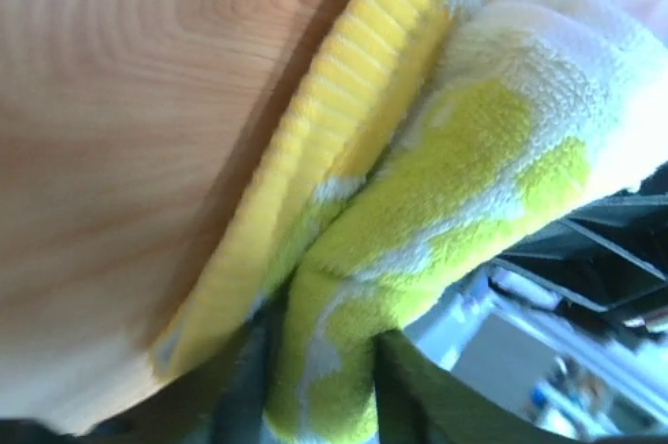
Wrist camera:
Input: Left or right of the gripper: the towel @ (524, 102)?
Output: Right
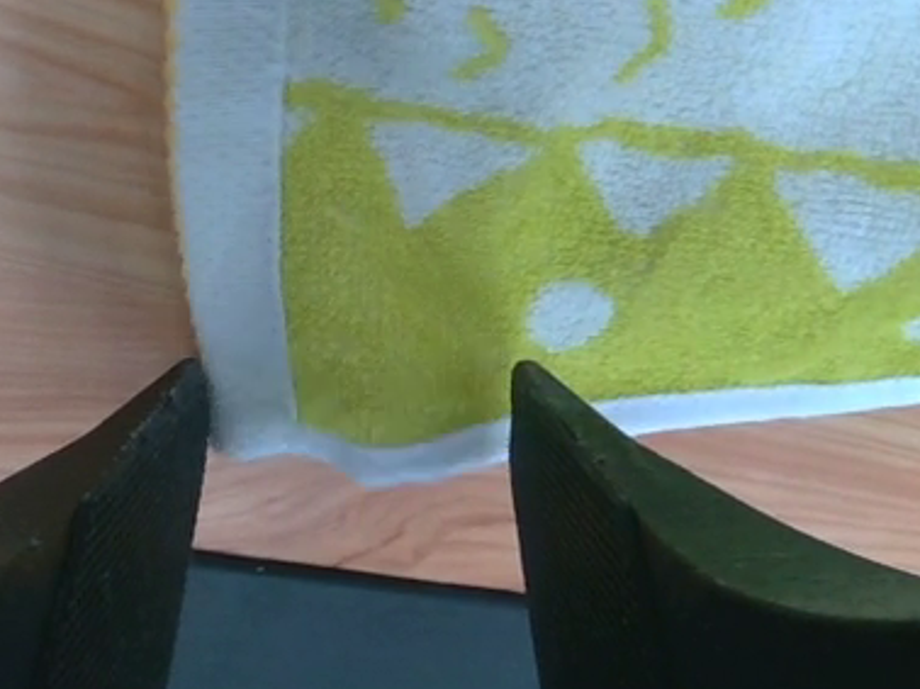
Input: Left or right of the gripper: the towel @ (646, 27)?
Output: Right
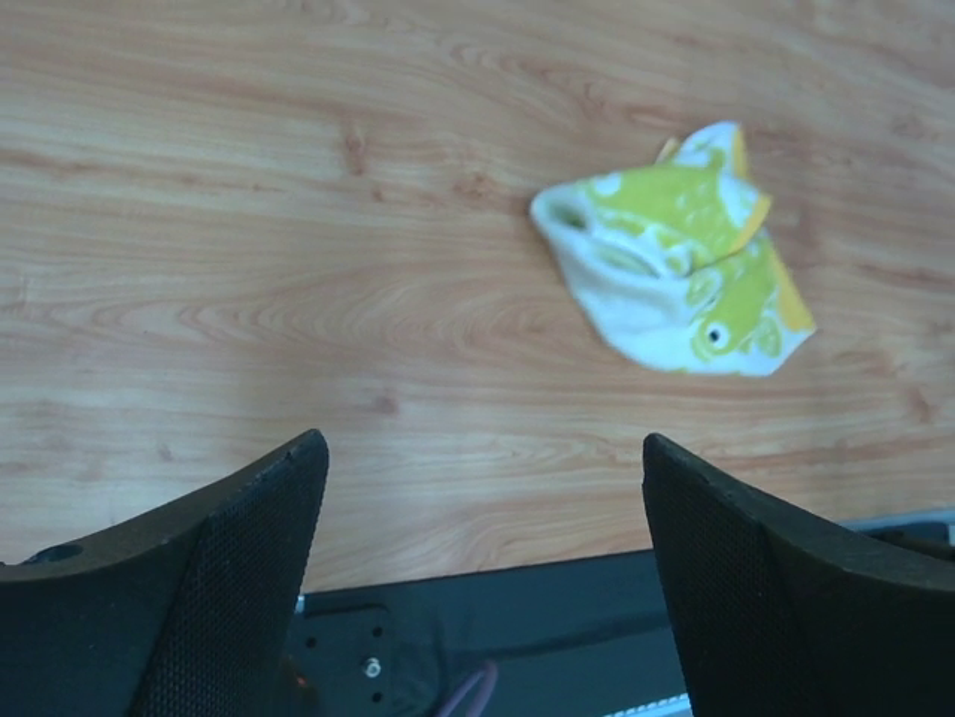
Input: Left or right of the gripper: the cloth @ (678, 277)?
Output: Right
